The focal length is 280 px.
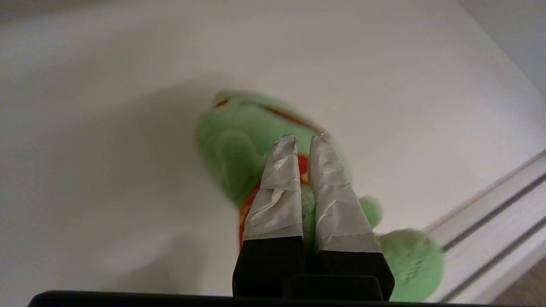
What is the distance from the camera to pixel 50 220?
11.24 inches

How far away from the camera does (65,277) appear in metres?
0.284

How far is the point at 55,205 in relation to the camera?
0.940 feet

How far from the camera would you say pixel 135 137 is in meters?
0.319

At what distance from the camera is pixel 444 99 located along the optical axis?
0.391 meters

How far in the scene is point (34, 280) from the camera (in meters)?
0.285

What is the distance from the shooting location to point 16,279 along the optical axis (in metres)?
0.284
